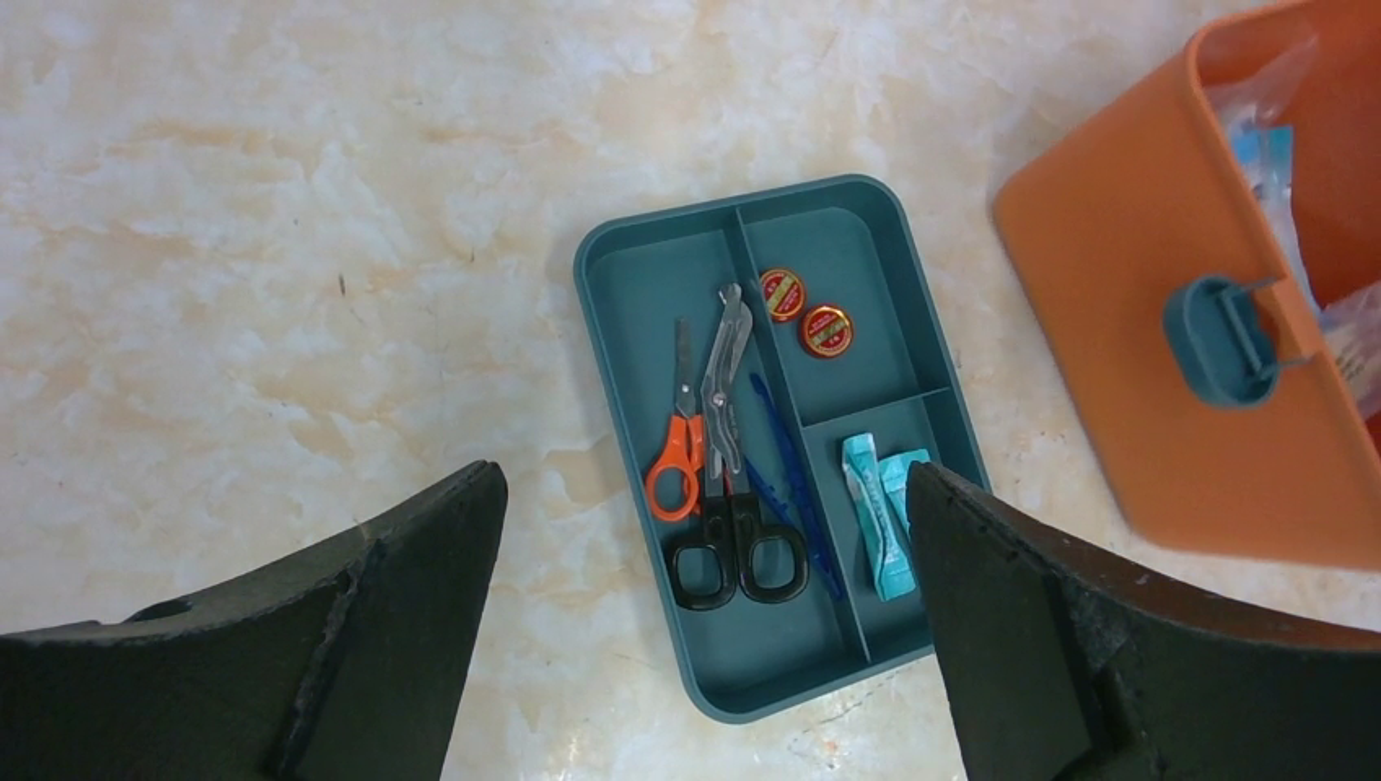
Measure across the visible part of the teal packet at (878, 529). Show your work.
Real size ≈ 7.5 cm
Opposite edges: (852, 438), (898, 596)
Size in pixels = √((898 − 852)² + (596 − 438)²) = 165 px
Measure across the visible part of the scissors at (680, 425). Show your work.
Real size ≈ 7.9 cm
Opposite edges: (667, 521), (691, 349)
Size in pixels = √((691 − 667)² + (521 − 349)²) = 174 px
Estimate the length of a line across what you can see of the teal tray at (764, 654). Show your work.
Real size ≈ 21.6 cm
Opposite edges: (733, 199), (860, 679)
Size in pixels = √((860 − 733)² + (679 − 199)²) = 497 px
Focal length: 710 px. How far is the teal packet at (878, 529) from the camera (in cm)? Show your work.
Distance = focal length × real size / size in pixels = 710 × 7.5 / 165 = 32.3 cm
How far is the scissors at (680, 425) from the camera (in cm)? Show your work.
Distance = focal length × real size / size in pixels = 710 × 7.9 / 174 = 32.2 cm
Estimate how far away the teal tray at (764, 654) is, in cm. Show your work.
Distance = focal length × real size / size in pixels = 710 × 21.6 / 497 = 30.9 cm
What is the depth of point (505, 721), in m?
0.29
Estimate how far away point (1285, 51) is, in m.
0.30
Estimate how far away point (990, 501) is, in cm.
11.6
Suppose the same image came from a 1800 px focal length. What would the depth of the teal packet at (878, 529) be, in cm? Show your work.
Distance = focal length × real size / size in pixels = 1800 × 7.5 / 165 = 81.8 cm
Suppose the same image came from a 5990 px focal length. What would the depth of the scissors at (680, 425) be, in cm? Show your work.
Distance = focal length × real size / size in pixels = 5990 × 7.9 / 174 = 272.0 cm
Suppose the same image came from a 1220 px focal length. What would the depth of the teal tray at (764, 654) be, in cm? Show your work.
Distance = focal length × real size / size in pixels = 1220 × 21.6 / 497 = 53.0 cm
